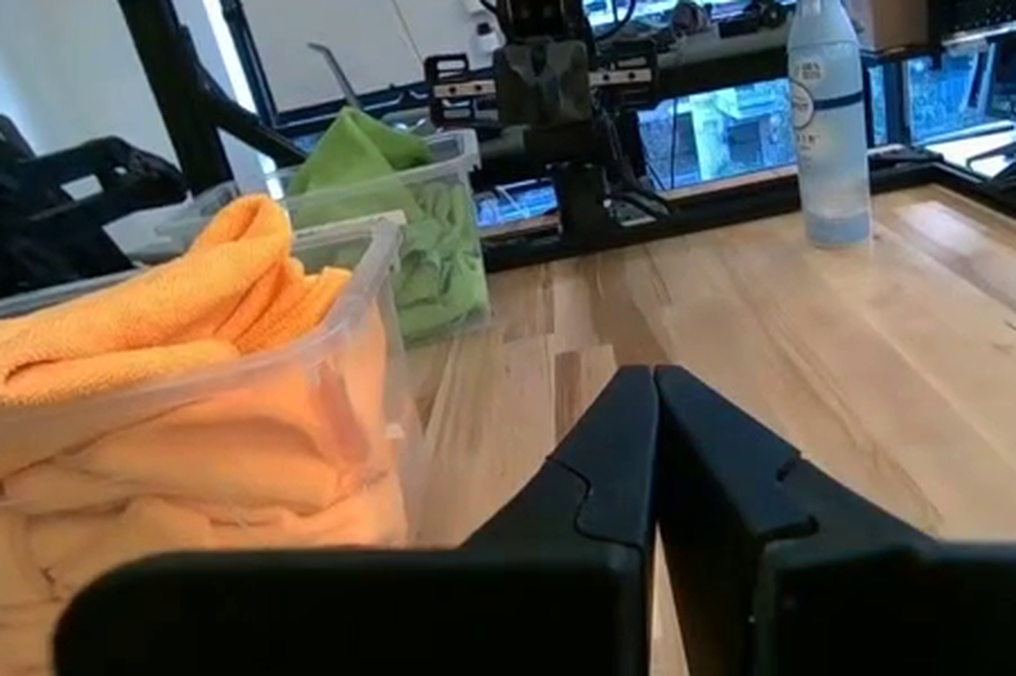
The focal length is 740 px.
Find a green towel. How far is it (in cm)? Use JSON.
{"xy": [359, 158], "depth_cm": 57.1}
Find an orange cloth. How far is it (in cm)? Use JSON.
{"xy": [88, 487], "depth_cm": 27.5}
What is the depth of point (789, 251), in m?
0.670
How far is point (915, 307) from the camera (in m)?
0.519
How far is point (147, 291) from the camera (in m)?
0.280
